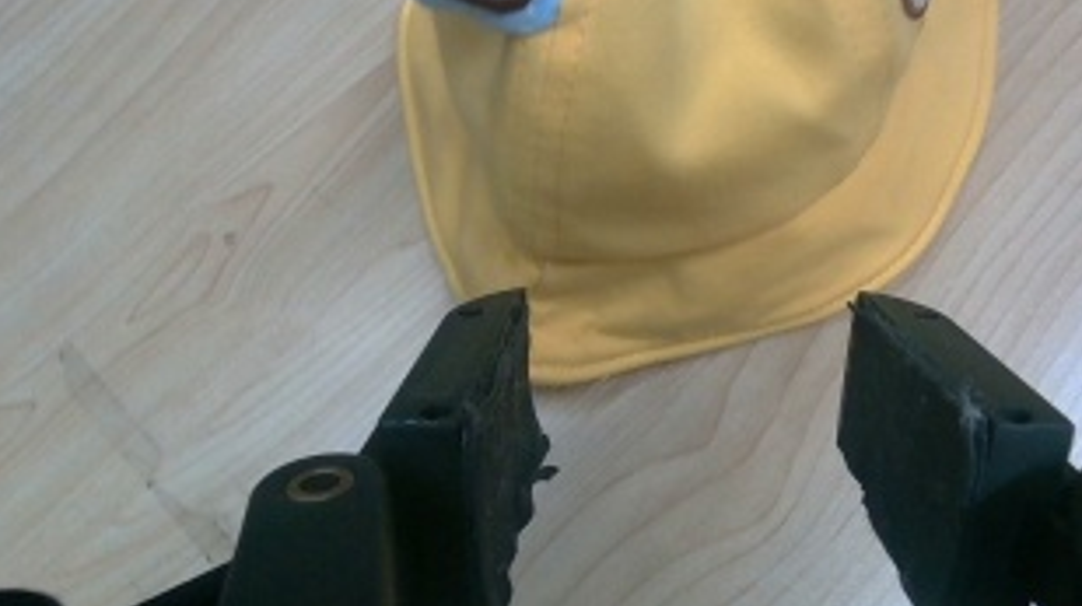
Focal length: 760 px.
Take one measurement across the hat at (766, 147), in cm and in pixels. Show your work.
Physical size: about 17.0 cm
Edges: (411, 147), (975, 147)
Size in the image = 975 - 411 = 564 px
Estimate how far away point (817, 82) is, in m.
0.157
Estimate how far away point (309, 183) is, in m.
0.250
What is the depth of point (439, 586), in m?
0.079
